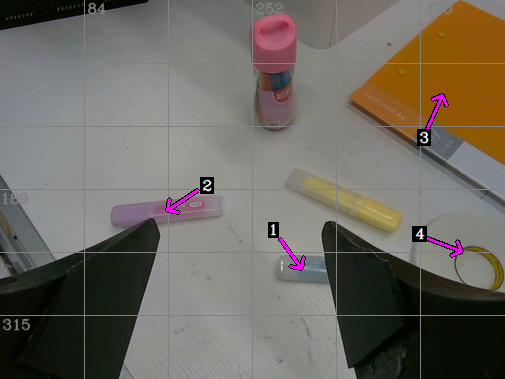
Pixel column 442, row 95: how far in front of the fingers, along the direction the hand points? 0.234m
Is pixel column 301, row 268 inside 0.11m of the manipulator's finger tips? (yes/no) No
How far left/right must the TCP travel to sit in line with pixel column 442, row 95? Right: 0.226m
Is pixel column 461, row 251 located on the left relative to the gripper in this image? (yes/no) No
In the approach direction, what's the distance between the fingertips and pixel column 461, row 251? 0.060m
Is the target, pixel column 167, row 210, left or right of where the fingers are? Left
